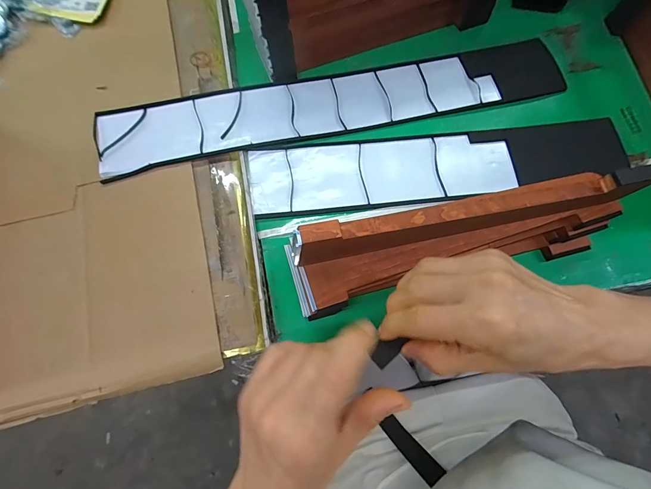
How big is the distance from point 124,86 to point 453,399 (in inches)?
25.03

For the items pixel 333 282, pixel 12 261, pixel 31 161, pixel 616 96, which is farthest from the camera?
pixel 616 96

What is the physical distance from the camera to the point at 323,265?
0.333 m

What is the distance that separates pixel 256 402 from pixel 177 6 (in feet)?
1.952

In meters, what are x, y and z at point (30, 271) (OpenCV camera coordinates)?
(-0.337, 0.030, 0.379)

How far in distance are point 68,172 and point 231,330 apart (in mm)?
295

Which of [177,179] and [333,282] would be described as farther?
[177,179]

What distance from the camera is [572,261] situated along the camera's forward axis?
0.401 metres

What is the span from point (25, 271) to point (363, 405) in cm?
41.3

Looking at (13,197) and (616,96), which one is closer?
(13,197)

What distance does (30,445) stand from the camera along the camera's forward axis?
91.3 centimetres

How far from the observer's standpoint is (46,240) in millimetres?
393

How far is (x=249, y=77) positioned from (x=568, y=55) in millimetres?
493

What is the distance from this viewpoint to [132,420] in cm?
95.0

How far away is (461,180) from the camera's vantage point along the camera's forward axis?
1.406 feet

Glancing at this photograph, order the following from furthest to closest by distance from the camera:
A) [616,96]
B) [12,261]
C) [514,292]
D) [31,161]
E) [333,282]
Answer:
[616,96] → [31,161] → [12,261] → [333,282] → [514,292]

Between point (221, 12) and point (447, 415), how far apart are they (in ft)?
2.212

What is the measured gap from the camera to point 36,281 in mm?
376

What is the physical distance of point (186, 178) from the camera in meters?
0.425

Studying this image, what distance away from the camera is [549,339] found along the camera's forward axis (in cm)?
17.6

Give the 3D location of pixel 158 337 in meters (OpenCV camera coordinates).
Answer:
(-0.188, 0.105, 0.373)

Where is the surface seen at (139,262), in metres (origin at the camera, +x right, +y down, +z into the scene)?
(-0.222, 0.022, 0.396)

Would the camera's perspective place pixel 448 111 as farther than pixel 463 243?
Yes
